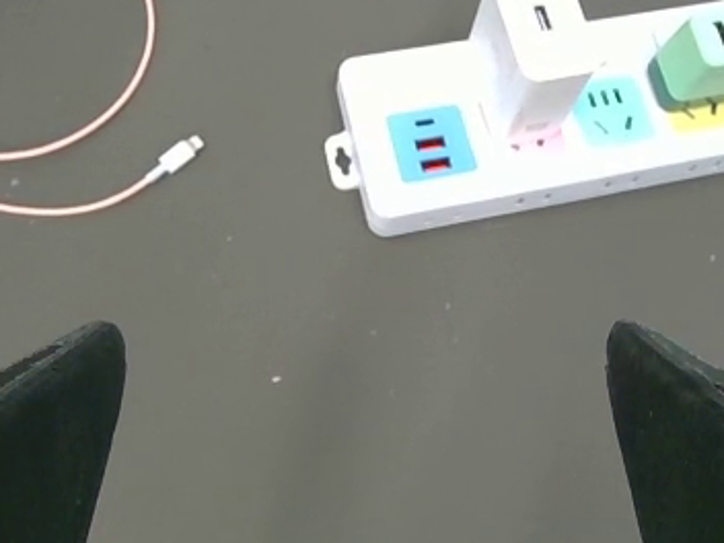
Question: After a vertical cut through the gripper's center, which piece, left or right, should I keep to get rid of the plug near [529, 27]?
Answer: Left

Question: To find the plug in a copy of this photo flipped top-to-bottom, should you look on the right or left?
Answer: Right

